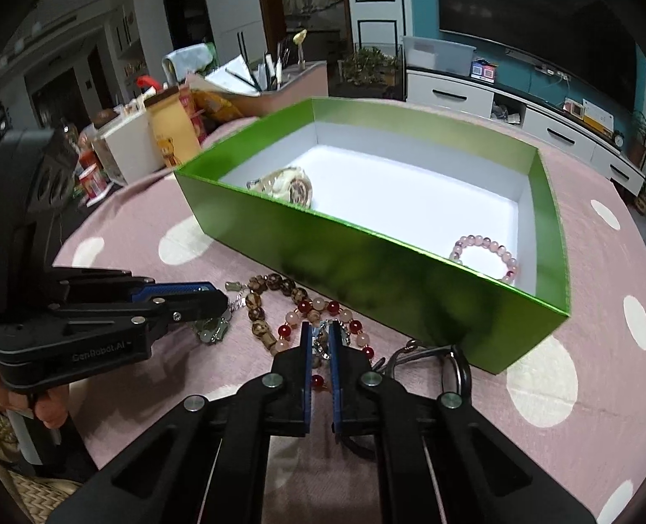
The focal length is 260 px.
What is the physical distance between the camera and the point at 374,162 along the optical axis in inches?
11.26

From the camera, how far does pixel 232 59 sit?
2076 mm

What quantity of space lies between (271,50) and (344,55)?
151.3cm

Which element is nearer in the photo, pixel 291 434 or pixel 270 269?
pixel 291 434

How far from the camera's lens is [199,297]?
141 mm

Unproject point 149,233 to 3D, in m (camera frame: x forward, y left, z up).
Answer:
(0.252, 0.202, 0.034)

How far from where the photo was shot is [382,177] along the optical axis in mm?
264

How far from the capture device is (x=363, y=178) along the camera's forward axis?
0.871ft

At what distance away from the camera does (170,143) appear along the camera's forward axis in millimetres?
327

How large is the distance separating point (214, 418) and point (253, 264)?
15.0 centimetres

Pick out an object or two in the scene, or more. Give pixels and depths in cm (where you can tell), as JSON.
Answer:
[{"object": "pink bracelet", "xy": [487, 256]}, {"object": "watch", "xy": [287, 186], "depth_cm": 20.1}]

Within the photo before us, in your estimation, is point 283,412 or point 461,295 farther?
point 461,295

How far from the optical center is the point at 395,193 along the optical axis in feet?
0.797

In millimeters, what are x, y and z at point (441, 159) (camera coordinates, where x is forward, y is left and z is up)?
(248, -131, 113)

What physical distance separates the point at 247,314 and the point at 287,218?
0.079m

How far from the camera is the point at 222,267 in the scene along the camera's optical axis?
0.670 ft

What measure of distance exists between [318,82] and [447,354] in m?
0.544

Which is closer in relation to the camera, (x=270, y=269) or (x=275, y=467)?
(x=275, y=467)
